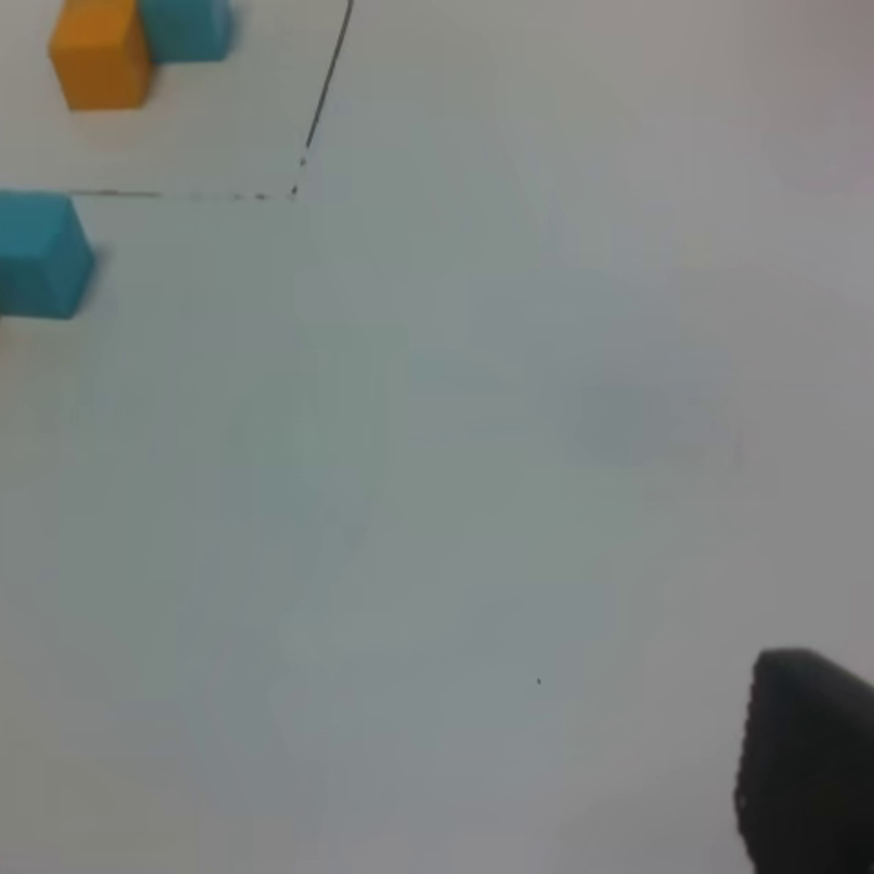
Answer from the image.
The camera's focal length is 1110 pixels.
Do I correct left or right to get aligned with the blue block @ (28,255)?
Left
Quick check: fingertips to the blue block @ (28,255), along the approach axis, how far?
About 34.1 cm
